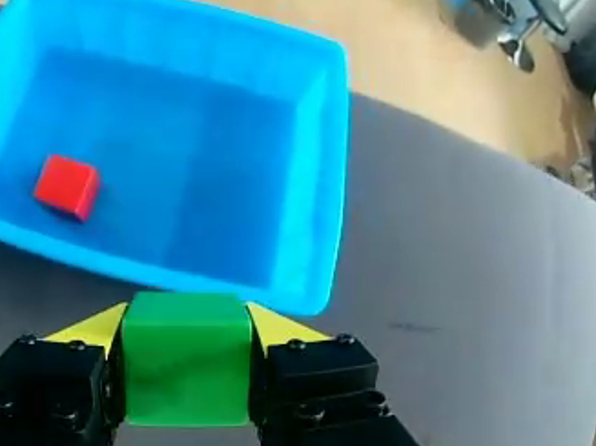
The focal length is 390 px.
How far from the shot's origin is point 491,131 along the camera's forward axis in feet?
4.803

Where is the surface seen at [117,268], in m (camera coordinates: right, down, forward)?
(-0.079, 0.022, 0.159)

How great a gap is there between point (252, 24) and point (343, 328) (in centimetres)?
21.0

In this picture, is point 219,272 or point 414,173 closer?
point 219,272

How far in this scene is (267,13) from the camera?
120.7 cm

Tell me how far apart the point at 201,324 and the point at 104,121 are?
204mm

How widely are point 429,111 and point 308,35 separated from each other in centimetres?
125.5

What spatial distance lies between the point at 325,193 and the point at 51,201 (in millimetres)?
154

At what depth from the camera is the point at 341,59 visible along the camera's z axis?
0.760 ft

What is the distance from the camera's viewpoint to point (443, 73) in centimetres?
143.8

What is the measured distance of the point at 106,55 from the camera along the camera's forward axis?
0.239 meters

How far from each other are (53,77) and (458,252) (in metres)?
0.356

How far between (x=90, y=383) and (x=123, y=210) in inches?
7.34

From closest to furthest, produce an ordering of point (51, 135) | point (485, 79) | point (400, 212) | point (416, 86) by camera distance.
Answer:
point (51, 135)
point (400, 212)
point (416, 86)
point (485, 79)

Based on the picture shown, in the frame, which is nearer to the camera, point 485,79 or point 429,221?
point 429,221

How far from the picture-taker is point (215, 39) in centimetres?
22.8

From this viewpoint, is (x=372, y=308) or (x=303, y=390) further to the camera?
(x=372, y=308)

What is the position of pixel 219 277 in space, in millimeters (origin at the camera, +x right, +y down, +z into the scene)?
(-49, 35, 240)

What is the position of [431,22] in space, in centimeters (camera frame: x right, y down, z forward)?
(65.4, -85.6, 151.1)

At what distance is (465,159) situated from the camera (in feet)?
1.138

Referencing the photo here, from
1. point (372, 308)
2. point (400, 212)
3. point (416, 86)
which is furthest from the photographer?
point (416, 86)

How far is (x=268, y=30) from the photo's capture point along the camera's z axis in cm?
21.9

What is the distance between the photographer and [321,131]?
229mm
